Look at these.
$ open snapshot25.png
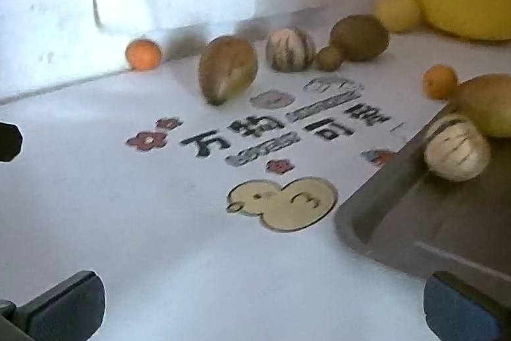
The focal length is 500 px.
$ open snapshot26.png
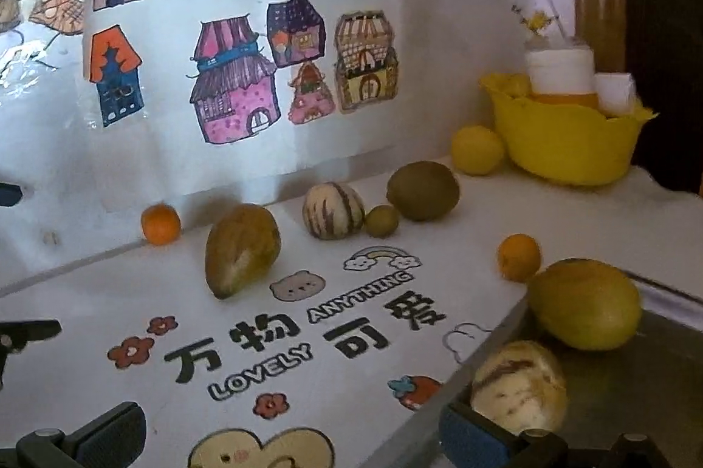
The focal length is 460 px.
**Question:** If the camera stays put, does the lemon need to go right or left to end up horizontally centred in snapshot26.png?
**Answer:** left

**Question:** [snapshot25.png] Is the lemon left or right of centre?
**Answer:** right

